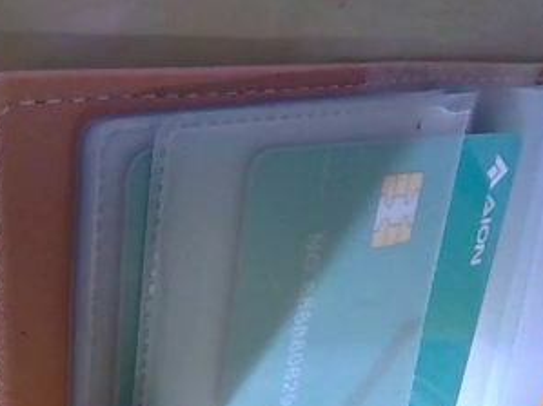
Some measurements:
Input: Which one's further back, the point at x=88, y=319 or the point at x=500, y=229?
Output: point at x=500, y=229
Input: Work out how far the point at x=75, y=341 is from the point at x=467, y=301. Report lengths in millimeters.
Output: 73
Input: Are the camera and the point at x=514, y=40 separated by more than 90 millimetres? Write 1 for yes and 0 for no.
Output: 1
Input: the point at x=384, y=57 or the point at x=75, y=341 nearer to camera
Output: point at x=75, y=341
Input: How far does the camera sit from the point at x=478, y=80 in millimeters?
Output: 120
